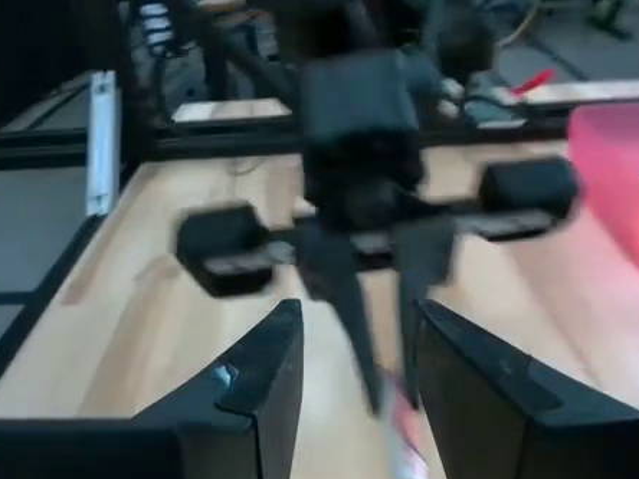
<question>Depth-wise, which is further back, point column 9, row 337 or point column 114, row 186?</question>
<answer>point column 114, row 186</answer>
<question>how far is point column 442, row 127 from point column 114, row 186 in real life</question>
<answer>approx. 364 millimetres</answer>
<question>Quick sanity check: point column 197, row 275 more than 120 millimetres out from the camera? (yes/no)</question>
<answer>yes</answer>
